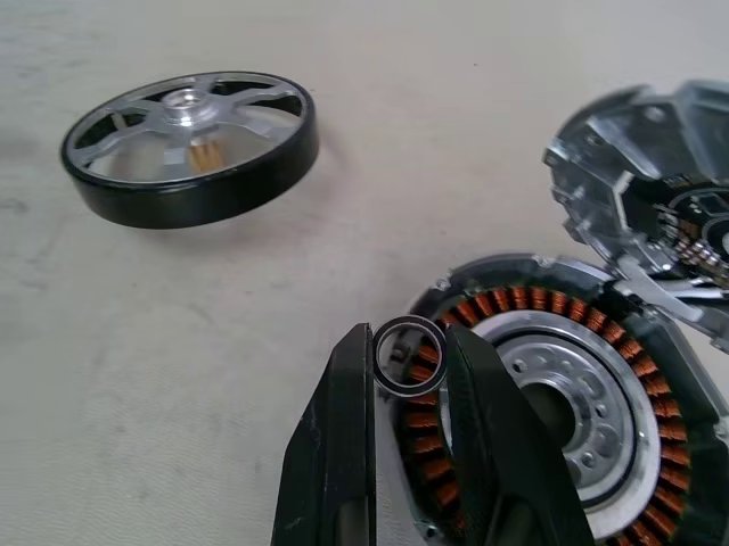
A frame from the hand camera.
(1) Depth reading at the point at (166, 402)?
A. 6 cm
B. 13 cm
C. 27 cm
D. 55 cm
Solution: B
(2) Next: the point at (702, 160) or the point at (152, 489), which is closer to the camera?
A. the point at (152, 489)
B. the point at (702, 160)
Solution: B
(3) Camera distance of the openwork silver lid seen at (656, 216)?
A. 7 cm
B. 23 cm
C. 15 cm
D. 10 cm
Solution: D
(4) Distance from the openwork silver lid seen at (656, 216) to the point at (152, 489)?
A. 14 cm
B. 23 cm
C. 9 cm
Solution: A
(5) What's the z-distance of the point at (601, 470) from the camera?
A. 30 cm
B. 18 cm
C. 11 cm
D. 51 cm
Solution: C
